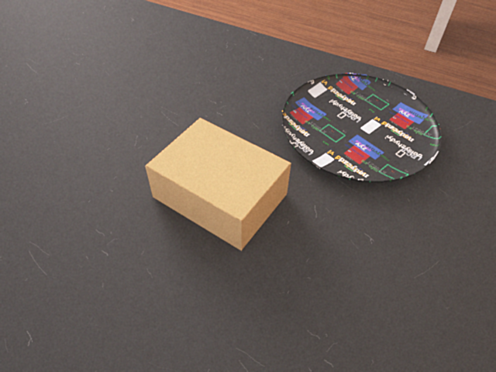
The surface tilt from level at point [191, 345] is 0 degrees.
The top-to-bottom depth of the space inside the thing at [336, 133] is 14 mm.
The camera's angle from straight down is 39 degrees.
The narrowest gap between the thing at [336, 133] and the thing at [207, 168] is 50 mm.
